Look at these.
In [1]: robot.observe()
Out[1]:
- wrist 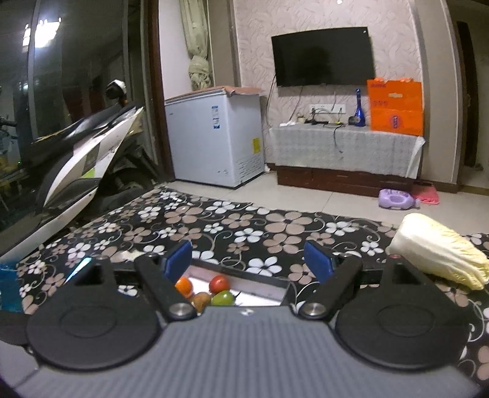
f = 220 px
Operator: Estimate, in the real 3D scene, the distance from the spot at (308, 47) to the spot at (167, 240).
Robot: roughly 2.01 meters
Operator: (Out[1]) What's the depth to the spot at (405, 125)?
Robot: roughly 1.25 meters
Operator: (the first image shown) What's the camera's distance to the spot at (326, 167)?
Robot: roughly 1.69 meters
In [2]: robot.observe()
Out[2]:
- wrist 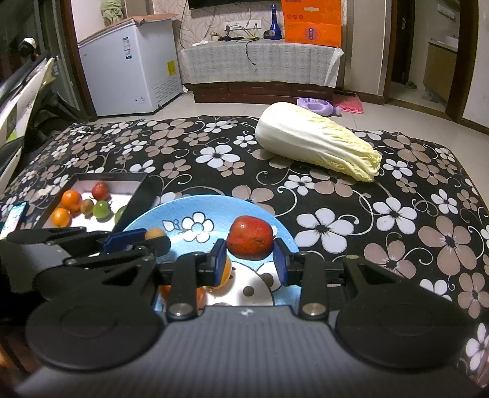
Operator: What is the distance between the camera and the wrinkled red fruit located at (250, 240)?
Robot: roughly 0.14 meters
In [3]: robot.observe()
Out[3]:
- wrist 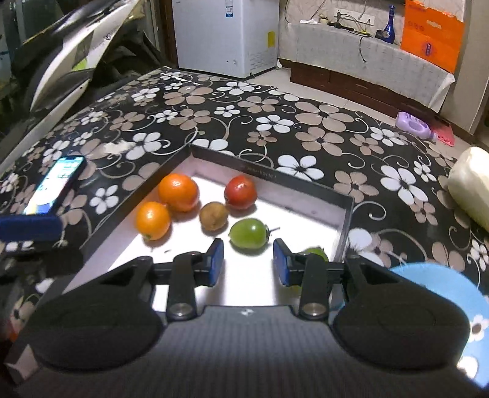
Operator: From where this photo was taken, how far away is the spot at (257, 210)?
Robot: roughly 0.22 meters
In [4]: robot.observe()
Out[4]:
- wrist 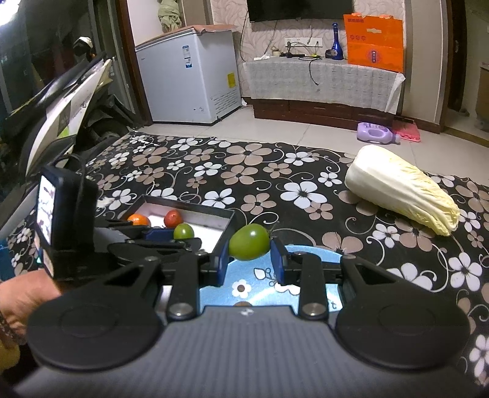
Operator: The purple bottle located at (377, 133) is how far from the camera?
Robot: roughly 1.34 meters
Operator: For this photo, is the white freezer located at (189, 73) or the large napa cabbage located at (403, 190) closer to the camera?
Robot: the large napa cabbage
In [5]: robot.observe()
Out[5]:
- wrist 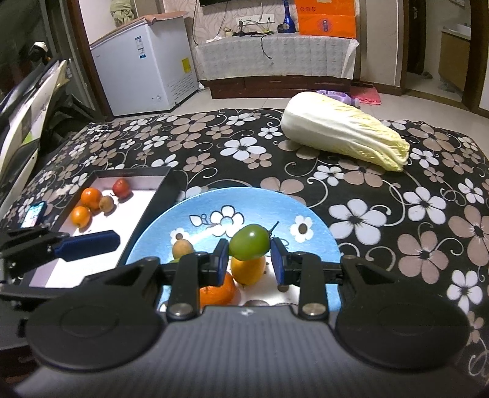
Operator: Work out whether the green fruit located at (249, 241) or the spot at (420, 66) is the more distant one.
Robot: the spot at (420, 66)
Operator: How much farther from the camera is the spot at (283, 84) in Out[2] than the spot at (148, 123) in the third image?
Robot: 1.20 meters
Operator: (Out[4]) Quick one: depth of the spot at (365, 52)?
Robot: roughly 1.18 meters
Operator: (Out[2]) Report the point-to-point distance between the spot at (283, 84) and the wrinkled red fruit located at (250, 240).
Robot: roughly 1.66 meters
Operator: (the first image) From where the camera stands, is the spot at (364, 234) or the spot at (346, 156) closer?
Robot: the spot at (364, 234)
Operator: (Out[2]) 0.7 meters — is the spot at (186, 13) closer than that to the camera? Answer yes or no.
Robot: no
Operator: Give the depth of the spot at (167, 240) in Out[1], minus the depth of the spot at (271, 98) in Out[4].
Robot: -1.27 meters
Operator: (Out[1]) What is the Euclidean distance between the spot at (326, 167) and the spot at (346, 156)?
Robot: roughly 0.19 meters
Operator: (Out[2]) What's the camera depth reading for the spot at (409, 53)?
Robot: roughly 2.04 meters
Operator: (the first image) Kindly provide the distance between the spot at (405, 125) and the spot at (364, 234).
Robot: roughly 1.31 meters
